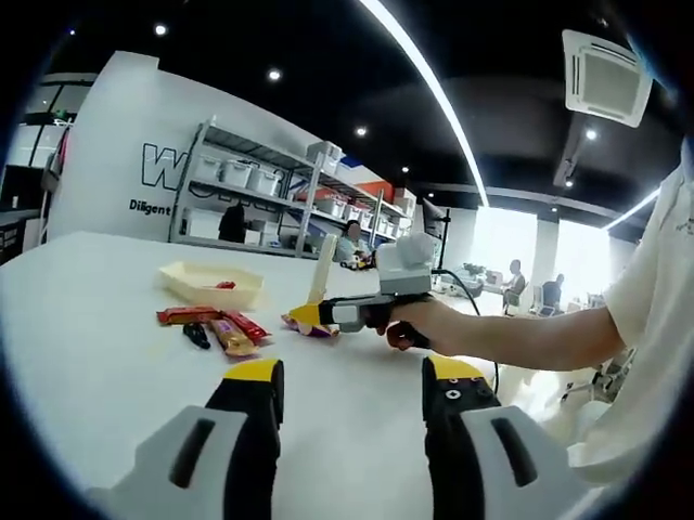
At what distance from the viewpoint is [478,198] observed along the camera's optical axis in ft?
15.676

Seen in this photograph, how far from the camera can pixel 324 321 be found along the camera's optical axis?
0.276 metres

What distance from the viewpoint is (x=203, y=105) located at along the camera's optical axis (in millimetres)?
1797

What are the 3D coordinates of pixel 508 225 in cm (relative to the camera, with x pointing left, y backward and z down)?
(-364.5, -437.6, -79.3)

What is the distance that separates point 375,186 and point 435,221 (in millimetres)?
2637

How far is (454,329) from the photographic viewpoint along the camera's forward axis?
245mm

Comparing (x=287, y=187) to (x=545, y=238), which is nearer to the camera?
(x=287, y=187)

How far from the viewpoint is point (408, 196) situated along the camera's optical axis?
490.4 cm

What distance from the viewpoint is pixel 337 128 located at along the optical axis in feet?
10.860

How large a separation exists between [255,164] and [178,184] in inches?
40.27

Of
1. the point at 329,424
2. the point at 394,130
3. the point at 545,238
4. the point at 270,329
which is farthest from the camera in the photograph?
the point at 545,238

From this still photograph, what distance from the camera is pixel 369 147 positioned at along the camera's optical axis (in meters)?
3.915

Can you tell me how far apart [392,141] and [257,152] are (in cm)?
232.4

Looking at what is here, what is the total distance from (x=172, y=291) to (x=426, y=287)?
1.304 ft

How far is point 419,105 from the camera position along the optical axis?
2.419 metres

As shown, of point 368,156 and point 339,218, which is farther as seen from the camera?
point 368,156

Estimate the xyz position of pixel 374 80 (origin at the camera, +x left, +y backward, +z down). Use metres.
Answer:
(-0.277, -2.077, -2.111)

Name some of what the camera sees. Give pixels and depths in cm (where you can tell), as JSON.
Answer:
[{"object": "container", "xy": [211, 284]}, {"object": "snack bar", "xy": [320, 329], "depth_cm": 29.6}]
